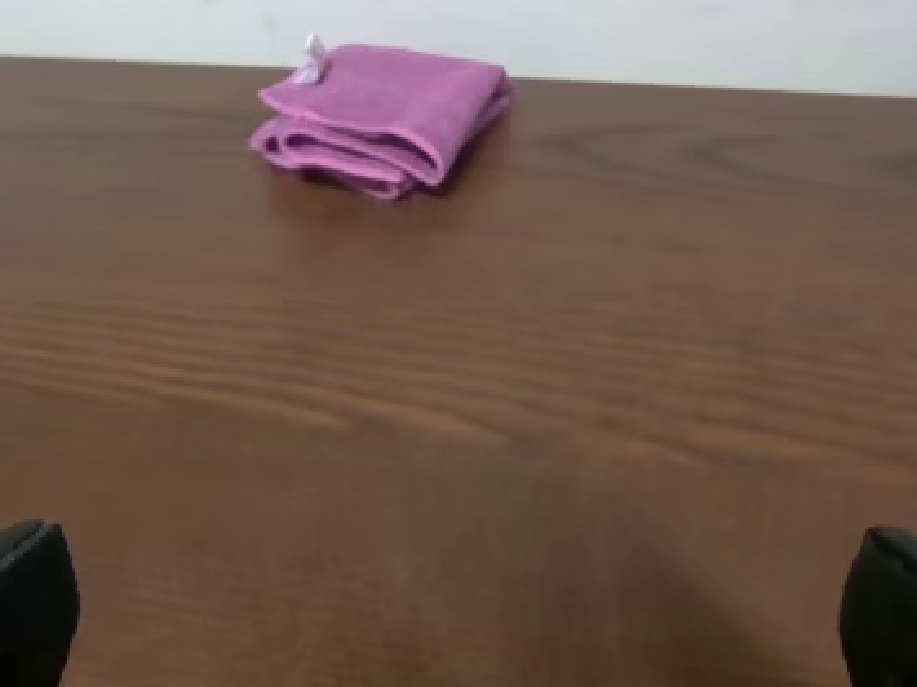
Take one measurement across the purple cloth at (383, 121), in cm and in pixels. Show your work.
True span ≈ 11.7 cm
Opposite edges: (265, 102), (472, 136)
Span in pixels = sqrt((472 - 265)^2 + (136 - 102)^2) = 210 px
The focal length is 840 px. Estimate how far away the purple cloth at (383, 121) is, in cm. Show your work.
Distance from the camera = focal length * true span / span in pixels = 840 * 11.7 / 210 = 46.8 cm
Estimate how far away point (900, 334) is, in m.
0.369
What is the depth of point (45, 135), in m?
0.552
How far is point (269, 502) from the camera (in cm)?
30.1
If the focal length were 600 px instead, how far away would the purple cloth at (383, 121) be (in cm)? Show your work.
Distance from the camera = focal length * true span / span in pixels = 600 * 11.7 / 210 = 33.4 cm
